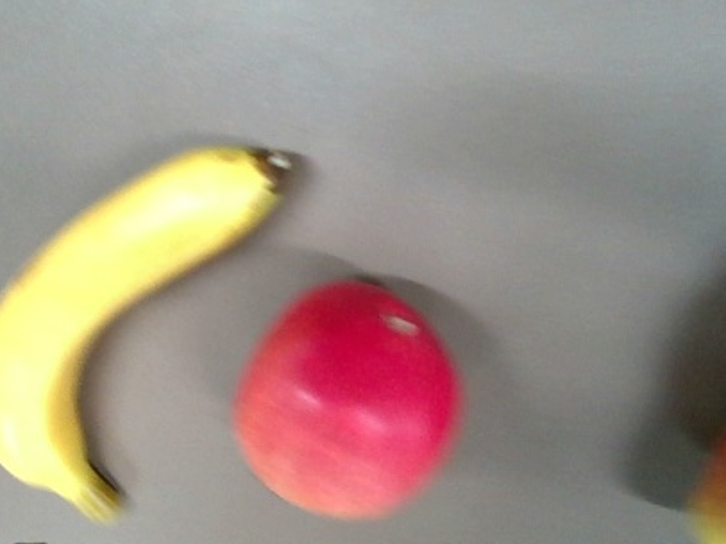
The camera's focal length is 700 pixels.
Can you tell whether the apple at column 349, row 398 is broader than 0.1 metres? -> No
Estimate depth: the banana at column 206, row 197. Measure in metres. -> About 0.235 metres from the camera.
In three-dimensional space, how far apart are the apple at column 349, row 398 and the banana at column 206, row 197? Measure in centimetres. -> That's roughly 8.4 centimetres.
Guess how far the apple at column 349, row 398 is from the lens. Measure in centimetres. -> Around 20.9 centimetres.
